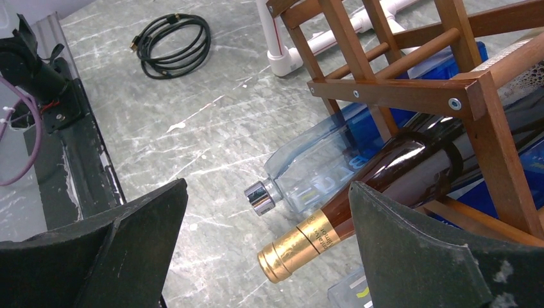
Moving the wine bottle at [424, 165] the greatest distance sideways to touch a side border, which border, right or left, would it touch?
left

If only the left half of the picture were kept, would the part of the wine rack at [465, 99] be cropped out?
yes

If the arm must approach the wine bottle at [424, 165] from the side without crossing over the gold cap at [310, 237] in the image, should it come from the left or right?
right

